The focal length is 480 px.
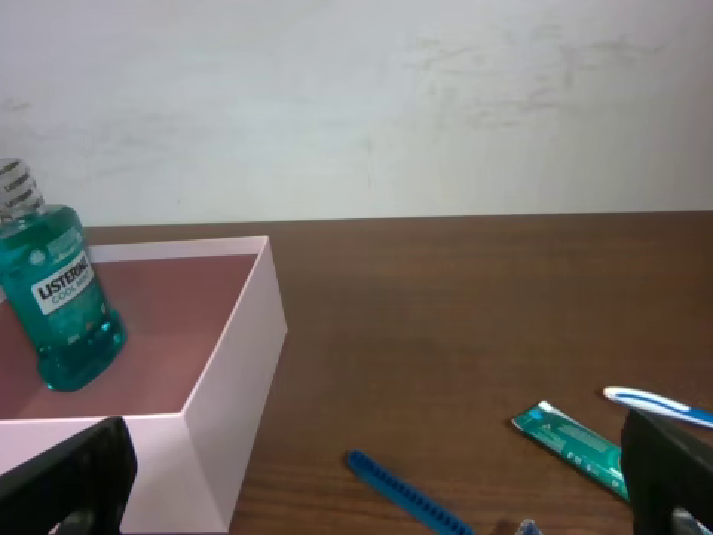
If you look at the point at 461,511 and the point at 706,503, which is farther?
the point at 461,511

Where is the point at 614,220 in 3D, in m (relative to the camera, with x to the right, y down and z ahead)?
(0.310, -0.056, 0.572)

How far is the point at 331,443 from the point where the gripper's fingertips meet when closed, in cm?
23.4

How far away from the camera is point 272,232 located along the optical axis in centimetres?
63.0

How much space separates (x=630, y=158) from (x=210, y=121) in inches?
20.20

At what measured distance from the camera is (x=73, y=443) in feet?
0.262

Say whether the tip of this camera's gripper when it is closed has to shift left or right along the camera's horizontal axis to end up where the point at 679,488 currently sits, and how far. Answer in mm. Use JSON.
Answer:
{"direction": "right", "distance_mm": 51}

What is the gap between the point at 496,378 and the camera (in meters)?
0.353

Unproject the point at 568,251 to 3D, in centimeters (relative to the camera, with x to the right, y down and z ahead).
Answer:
(22.9, -1.7, 51.5)

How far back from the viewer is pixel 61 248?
344 millimetres

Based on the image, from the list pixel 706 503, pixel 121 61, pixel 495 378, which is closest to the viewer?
pixel 706 503

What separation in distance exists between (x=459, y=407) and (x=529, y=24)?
1.355 ft

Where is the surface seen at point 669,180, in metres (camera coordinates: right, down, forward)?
(0.374, -0.104, 0.565)

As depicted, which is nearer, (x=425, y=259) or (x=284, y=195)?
(x=425, y=259)

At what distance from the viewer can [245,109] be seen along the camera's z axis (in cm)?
59.5

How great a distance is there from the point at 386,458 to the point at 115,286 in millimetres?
273

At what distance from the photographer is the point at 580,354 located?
0.368 metres

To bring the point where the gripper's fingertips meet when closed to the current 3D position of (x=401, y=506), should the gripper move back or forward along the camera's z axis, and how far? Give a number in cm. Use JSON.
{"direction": "forward", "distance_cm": 17.2}

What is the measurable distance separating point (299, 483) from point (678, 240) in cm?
47.6

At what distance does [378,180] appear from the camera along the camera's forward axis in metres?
0.616

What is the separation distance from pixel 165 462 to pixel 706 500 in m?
0.221

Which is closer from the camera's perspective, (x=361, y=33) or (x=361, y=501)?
(x=361, y=501)

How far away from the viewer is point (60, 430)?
21.9 cm

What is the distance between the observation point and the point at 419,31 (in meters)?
0.525

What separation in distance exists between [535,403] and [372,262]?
0.817 feet

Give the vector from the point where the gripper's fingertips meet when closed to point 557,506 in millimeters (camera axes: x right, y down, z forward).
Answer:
(109, 96, 165)

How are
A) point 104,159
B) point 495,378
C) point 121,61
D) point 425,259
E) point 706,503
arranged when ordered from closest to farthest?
1. point 706,503
2. point 495,378
3. point 425,259
4. point 121,61
5. point 104,159
